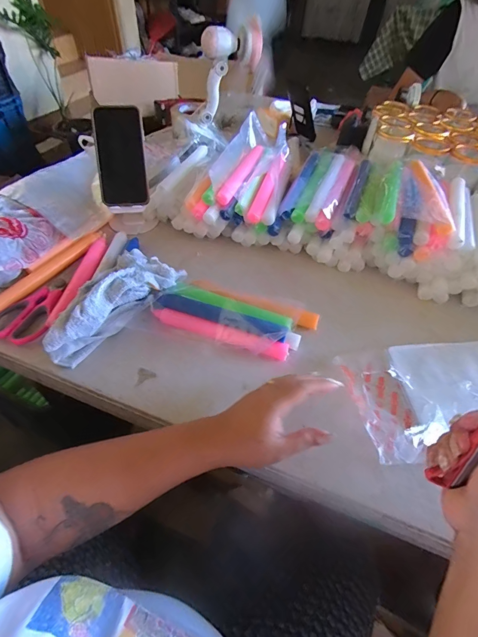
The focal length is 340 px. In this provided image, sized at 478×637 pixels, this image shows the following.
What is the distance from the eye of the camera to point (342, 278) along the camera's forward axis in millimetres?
580

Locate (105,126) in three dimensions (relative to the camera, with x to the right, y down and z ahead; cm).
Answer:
(-23.5, -33.7, 59.3)

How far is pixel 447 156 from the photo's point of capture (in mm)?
654

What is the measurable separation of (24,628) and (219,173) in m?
0.58

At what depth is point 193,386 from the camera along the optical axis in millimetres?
446

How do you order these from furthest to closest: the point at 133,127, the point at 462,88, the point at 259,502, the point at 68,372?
1. the point at 462,88
2. the point at 259,502
3. the point at 133,127
4. the point at 68,372

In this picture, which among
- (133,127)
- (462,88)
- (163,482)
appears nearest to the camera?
(163,482)

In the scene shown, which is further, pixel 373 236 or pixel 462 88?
pixel 462 88

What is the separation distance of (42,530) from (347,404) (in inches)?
13.15

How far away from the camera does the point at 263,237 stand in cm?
60.5

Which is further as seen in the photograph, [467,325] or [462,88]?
[462,88]

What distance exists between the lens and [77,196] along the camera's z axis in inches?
24.17

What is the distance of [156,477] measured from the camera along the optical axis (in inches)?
12.71

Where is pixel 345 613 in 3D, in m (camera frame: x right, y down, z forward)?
(0.137, 0.378, 0.434)

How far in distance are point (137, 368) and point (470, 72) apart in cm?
151.4

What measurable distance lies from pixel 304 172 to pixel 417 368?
1.373ft

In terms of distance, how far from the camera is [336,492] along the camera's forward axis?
0.36 meters

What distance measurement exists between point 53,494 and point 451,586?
0.34 m

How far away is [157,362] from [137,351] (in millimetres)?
31

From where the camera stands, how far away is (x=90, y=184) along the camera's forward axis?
649mm

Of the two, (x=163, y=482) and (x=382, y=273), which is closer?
(x=163, y=482)

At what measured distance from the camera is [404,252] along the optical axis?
534 millimetres

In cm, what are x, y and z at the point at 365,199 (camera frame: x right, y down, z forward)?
(21.3, -20.1, 57.0)
